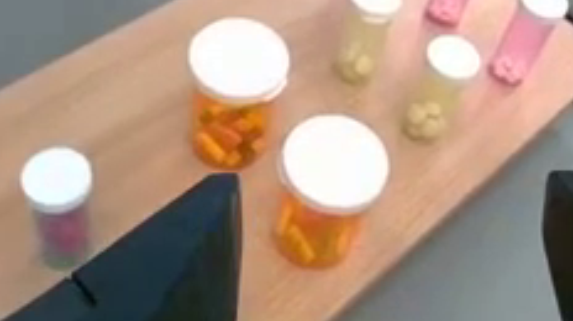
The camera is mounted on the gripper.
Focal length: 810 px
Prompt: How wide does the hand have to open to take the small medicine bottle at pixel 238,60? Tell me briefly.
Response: Looks like 3.5 centimetres.

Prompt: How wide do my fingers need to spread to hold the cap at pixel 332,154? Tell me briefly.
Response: About 4.5 centimetres.

